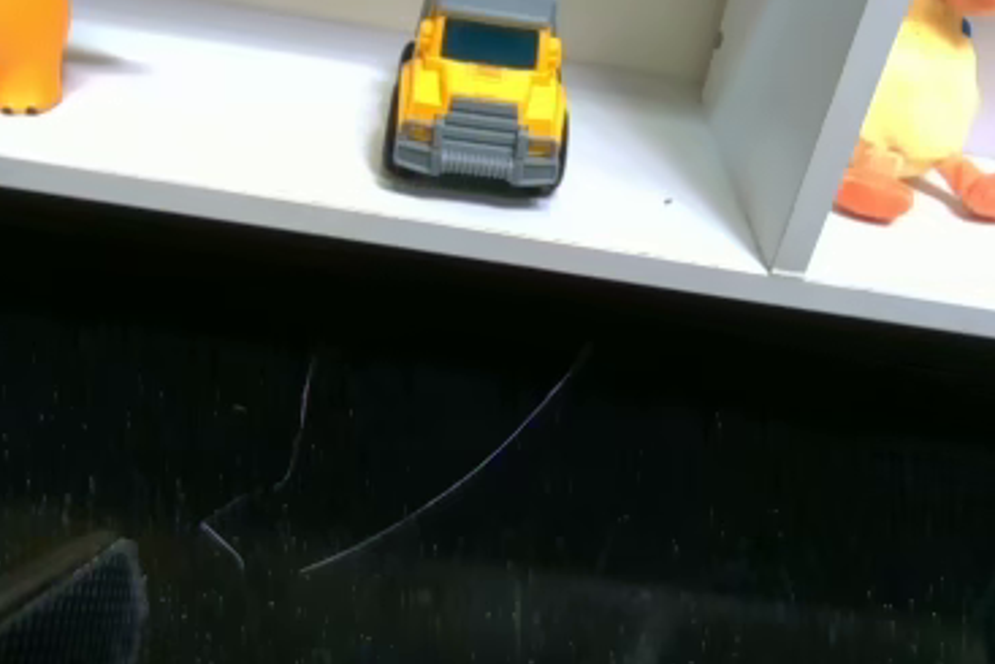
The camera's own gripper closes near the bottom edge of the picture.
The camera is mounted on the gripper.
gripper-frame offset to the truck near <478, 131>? 1.8 centimeters to the left, 0.3 centimeters up and 22.6 centimeters forward in the hand's frame.
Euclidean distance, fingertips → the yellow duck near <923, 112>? It's 34.7 centimeters.
